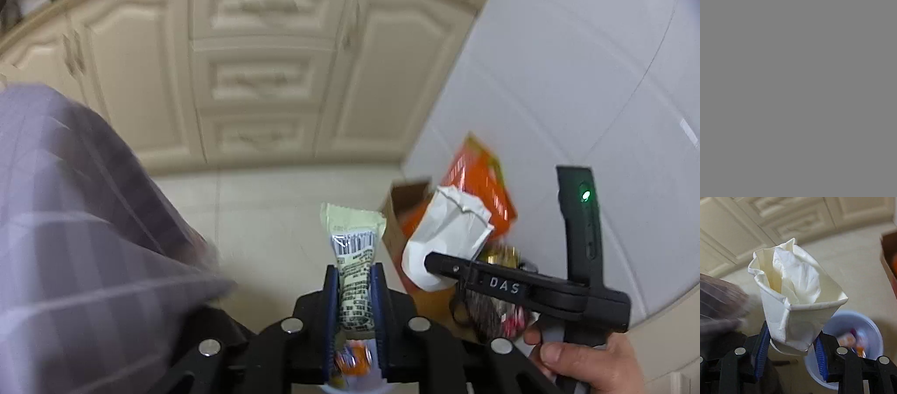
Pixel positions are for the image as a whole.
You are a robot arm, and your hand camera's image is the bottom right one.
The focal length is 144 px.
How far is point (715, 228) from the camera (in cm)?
75.4
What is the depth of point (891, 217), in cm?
65.6
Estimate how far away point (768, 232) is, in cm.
82.8
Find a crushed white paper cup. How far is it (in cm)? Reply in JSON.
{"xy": [799, 305], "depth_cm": 6.8}
